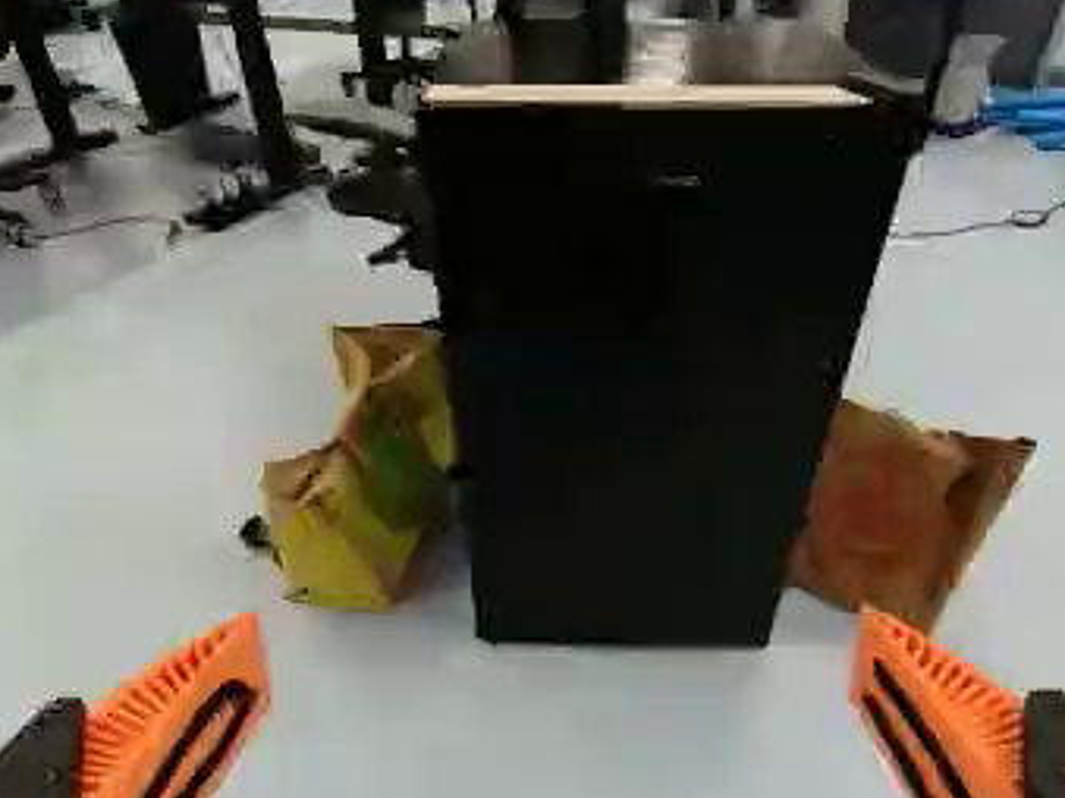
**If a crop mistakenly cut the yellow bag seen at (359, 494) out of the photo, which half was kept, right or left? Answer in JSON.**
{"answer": "right"}

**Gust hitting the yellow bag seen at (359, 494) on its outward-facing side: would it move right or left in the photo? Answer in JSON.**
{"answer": "right"}

